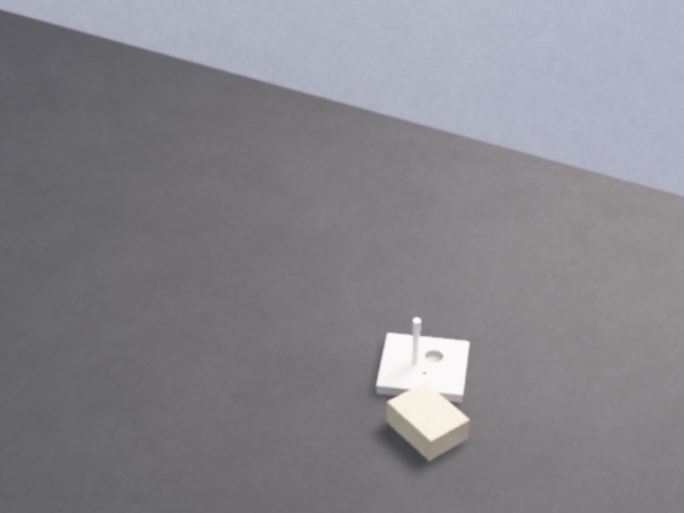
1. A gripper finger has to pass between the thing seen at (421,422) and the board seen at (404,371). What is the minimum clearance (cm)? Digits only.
0.4
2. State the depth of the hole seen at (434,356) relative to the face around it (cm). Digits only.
0.8
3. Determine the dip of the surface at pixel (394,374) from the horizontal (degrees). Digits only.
0
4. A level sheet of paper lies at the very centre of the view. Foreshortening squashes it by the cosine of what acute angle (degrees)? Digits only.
54
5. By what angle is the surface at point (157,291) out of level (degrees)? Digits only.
0
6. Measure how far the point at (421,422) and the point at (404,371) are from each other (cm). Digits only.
7.7
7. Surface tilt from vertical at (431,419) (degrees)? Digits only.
90
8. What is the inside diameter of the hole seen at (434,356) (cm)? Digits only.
1.7
